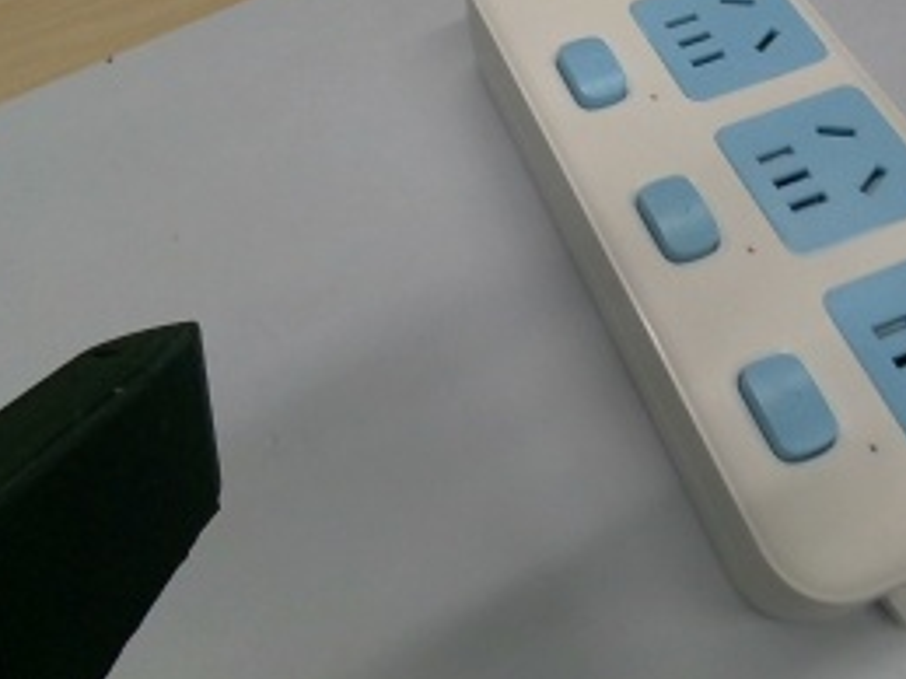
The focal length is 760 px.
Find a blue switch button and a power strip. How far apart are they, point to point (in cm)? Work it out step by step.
Blue switch button: at (781, 400), depth ≈ 13.1 cm
Power strip: at (799, 267), depth ≈ 14.4 cm
Offset across the image ≈ 2.5 cm
Depth offset = 14.4 - 13.1 = 1.3 cm
Distance = sqrt(offset across the image^2 + depth offset^2) = sqrt(2.5^2 + 1.3^2) = 2.8 cm
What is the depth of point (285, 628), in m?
0.149
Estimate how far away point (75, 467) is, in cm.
6.6
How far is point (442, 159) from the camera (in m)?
0.199
